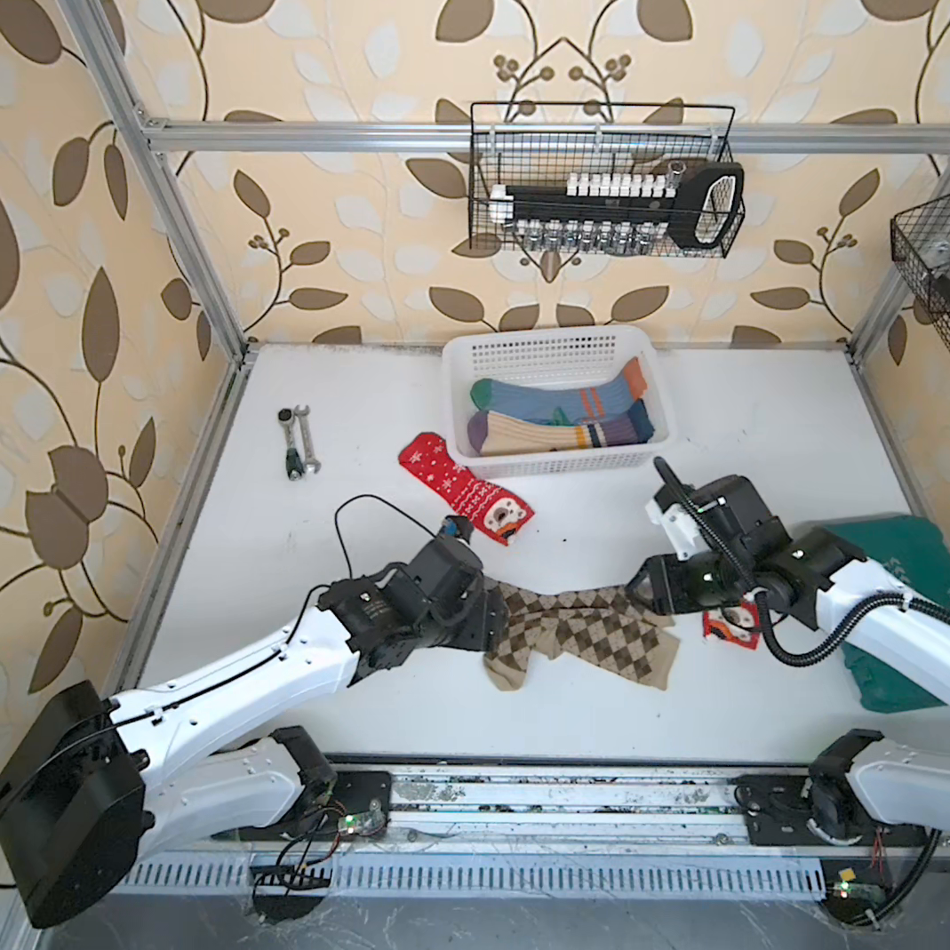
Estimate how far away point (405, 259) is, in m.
1.112
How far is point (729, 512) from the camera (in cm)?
64.7
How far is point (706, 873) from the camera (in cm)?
71.6
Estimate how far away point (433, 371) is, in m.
1.073
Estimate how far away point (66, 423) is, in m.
0.808
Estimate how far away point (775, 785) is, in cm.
76.0
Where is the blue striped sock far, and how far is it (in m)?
(628, 384), 1.100 m
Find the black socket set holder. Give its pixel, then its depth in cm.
(703, 202), 85.1 cm
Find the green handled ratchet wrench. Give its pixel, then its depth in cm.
(296, 467), 104.5 cm
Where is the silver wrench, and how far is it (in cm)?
(301, 413), 113.0 cm
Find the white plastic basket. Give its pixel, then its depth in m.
(516, 402), 1.125 m
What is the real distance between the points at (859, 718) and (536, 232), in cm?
75.4
